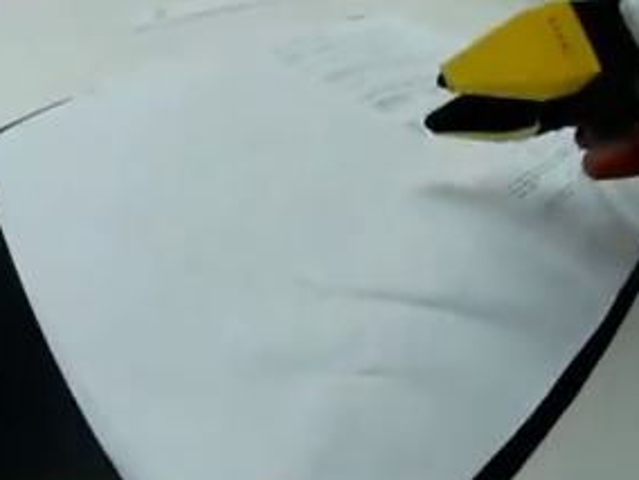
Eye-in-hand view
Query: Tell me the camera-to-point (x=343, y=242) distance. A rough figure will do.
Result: 0.19 metres
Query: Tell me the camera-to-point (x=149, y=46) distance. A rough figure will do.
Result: 0.35 metres
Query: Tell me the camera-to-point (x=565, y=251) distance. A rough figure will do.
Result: 0.19 metres
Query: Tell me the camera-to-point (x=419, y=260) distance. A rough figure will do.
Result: 0.18 metres
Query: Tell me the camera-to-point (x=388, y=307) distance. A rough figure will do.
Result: 0.17 metres
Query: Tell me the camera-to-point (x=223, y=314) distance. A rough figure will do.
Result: 0.16 metres
